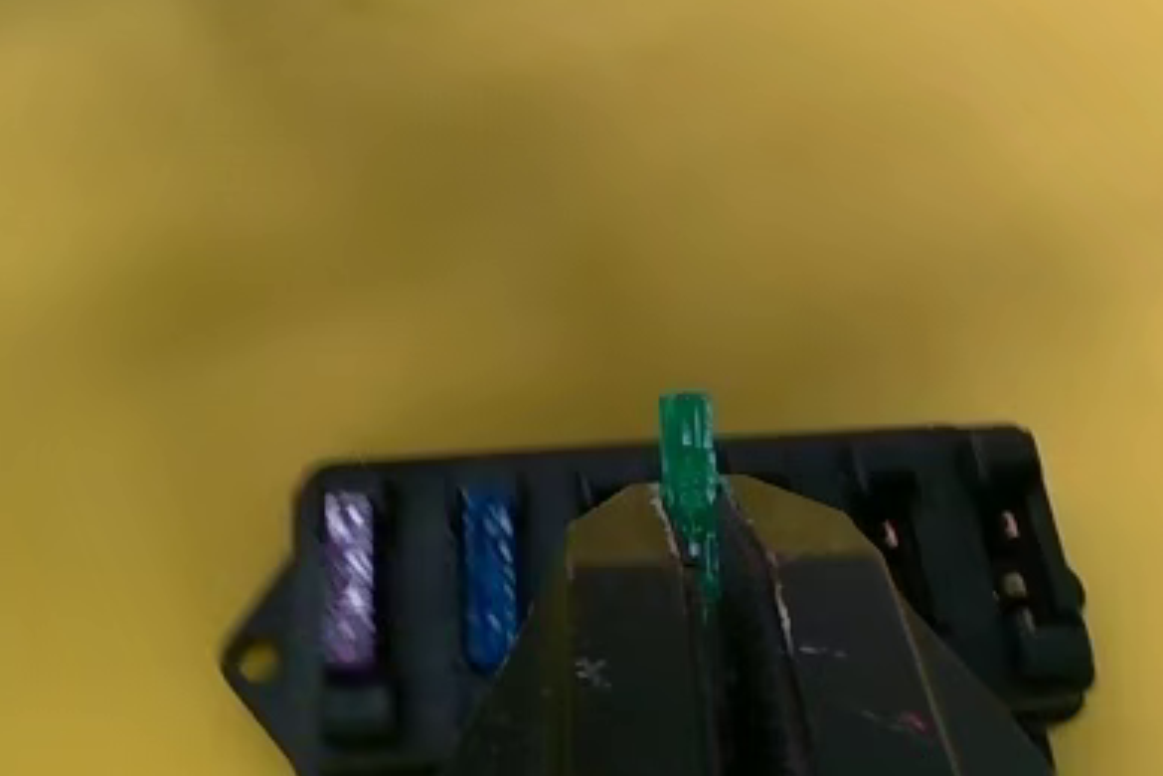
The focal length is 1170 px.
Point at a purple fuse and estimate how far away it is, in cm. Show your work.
Position in the image: (344, 511)
Edge pixels: (350, 493), (350, 676)
Size in the image = 676 - 493 = 183 px
True size ~ 2.0 cm
Depth = focal length * true size / size in the image = 1170 * 2.0 / 183 = 12.8 cm
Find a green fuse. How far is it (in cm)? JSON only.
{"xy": [690, 476], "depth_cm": 9.2}
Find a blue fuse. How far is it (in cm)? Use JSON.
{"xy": [490, 589], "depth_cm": 12.6}
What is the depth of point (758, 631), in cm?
7.2
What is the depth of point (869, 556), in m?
0.077
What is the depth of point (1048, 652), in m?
0.129
